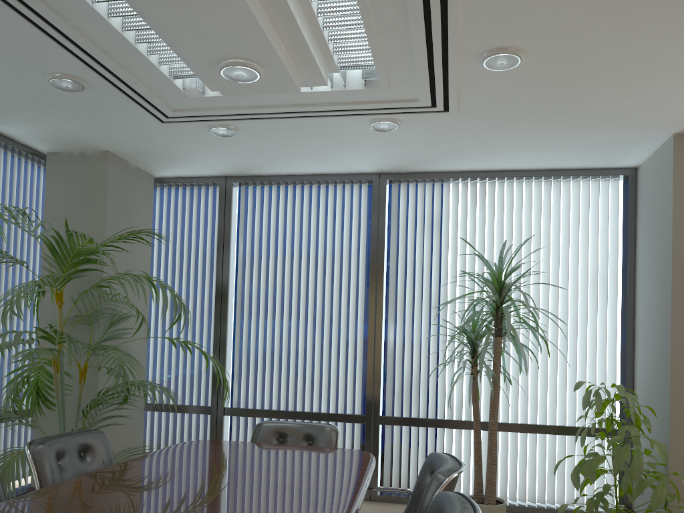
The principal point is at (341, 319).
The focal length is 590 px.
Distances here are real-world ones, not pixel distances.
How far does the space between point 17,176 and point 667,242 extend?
17.5 ft

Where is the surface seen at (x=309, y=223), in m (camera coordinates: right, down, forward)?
(-0.32, -0.94, 5.77)

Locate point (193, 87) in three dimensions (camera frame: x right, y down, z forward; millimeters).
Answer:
(-948, -1475, 3756)

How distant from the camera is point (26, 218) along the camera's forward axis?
4825 millimetres

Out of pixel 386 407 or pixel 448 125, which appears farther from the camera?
pixel 386 407

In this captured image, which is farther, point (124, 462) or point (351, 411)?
point (351, 411)

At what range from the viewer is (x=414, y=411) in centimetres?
547

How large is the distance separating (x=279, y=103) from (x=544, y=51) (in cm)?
170

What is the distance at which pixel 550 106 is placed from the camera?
3848 mm

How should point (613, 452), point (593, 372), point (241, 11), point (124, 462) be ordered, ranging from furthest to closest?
point (593, 372), point (613, 452), point (124, 462), point (241, 11)

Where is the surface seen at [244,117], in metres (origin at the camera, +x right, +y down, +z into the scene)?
(-0.69, -1.43, 4.17)

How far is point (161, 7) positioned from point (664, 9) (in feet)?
7.41

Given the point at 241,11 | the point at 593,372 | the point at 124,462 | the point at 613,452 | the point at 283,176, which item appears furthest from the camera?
the point at 283,176

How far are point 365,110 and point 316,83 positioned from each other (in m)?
0.68

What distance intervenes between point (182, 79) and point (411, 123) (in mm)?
1597

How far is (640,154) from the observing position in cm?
475

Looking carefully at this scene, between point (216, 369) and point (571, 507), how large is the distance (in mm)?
3302

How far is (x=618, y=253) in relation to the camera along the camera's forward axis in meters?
5.18

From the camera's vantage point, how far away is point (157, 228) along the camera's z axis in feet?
19.7

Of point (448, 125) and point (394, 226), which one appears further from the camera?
point (394, 226)

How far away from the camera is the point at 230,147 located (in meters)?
4.89

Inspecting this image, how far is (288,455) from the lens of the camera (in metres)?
3.63

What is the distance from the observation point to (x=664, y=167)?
4.43 m
